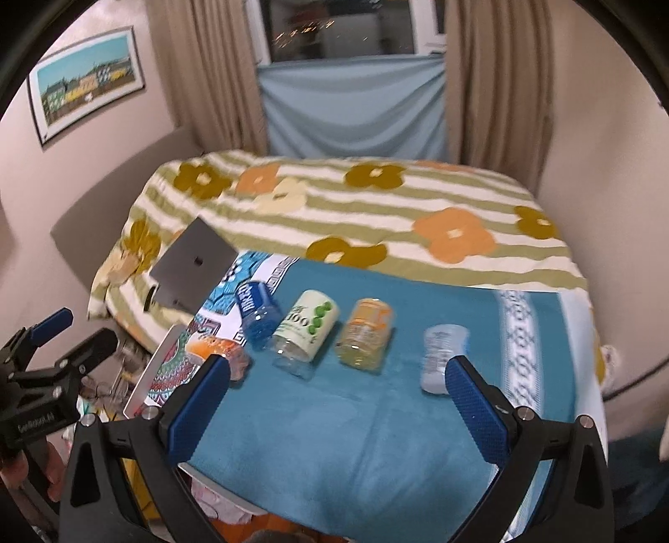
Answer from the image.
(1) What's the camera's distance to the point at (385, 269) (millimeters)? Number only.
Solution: 701
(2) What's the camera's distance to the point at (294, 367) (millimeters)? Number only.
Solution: 338
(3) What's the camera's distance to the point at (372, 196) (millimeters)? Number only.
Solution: 950
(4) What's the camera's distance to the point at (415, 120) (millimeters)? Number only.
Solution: 1212
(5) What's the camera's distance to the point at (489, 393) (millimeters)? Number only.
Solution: 79
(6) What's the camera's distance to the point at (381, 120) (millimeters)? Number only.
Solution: 1258
